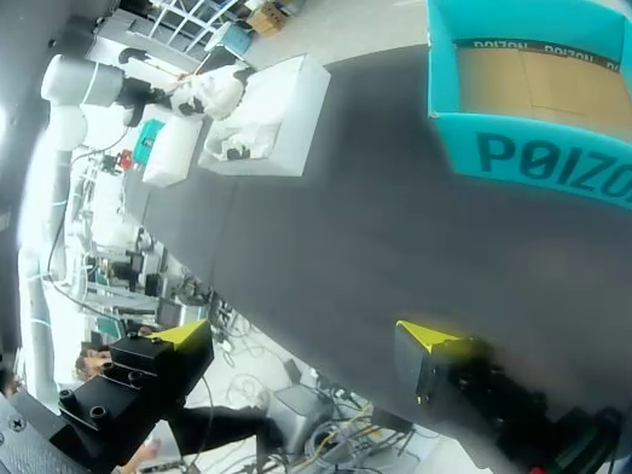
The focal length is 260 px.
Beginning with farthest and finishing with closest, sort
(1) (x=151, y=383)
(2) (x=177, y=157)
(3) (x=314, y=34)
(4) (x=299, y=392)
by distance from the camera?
(3) (x=314, y=34) > (4) (x=299, y=392) > (2) (x=177, y=157) > (1) (x=151, y=383)

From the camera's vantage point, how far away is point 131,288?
124.30 inches

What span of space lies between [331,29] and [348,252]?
92.55 inches

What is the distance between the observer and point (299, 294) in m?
0.503

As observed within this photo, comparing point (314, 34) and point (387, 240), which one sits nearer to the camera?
point (387, 240)

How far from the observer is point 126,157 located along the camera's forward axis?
114.40 inches

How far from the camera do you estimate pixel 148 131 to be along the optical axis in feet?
4.512

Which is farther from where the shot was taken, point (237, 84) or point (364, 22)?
point (364, 22)

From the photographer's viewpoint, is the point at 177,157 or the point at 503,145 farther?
the point at 177,157

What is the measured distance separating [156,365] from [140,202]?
6.858ft

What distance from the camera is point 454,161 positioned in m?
0.311

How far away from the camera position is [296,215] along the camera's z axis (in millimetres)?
545

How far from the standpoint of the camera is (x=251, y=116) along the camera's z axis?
2.078 ft

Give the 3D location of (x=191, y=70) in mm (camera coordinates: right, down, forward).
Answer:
(-2221, -2996, 3483)

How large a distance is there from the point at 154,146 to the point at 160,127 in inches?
16.28

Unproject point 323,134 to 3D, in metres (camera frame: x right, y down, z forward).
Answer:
(0.017, -0.228, 0.538)

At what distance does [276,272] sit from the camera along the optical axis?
556 mm

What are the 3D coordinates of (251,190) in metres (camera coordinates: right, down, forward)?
(-0.174, -0.126, 0.670)

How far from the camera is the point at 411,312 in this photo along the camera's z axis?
360 millimetres

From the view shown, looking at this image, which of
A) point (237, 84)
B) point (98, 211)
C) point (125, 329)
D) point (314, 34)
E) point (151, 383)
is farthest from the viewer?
point (98, 211)

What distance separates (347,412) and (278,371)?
60.0cm

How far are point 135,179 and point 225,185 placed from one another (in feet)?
6.721

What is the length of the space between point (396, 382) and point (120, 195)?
439.7 centimetres
